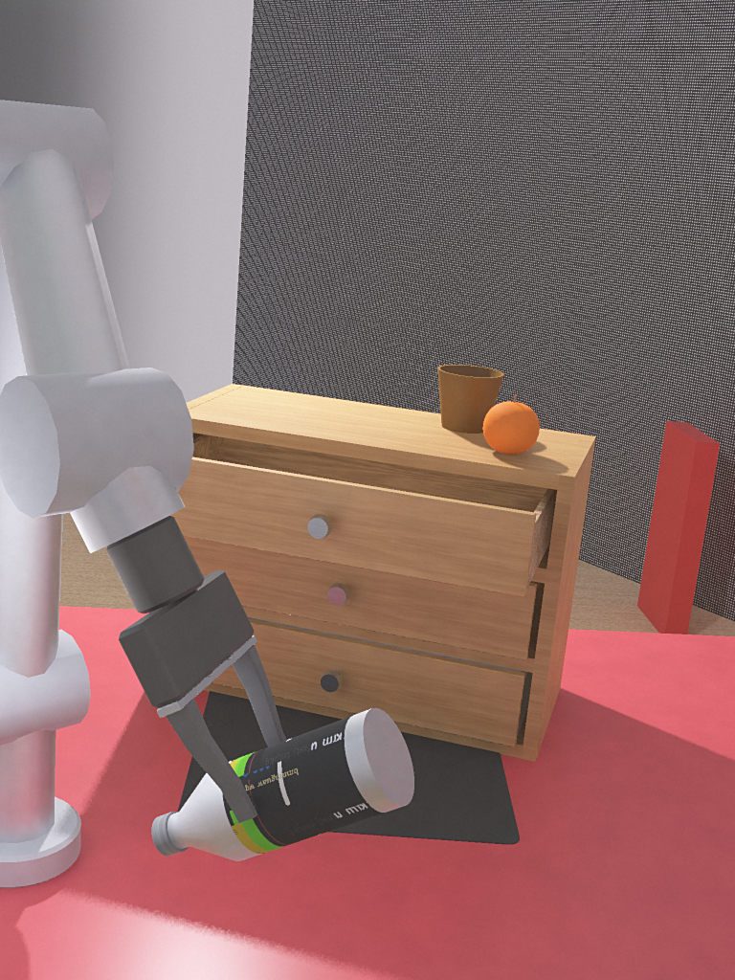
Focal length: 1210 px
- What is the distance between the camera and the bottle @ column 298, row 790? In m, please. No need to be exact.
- 0.8 m from the camera.
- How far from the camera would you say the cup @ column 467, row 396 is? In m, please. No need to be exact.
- The cup @ column 467, row 396 sits about 1.5 m away.
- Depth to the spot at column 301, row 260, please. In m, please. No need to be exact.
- It's 6.2 m away.
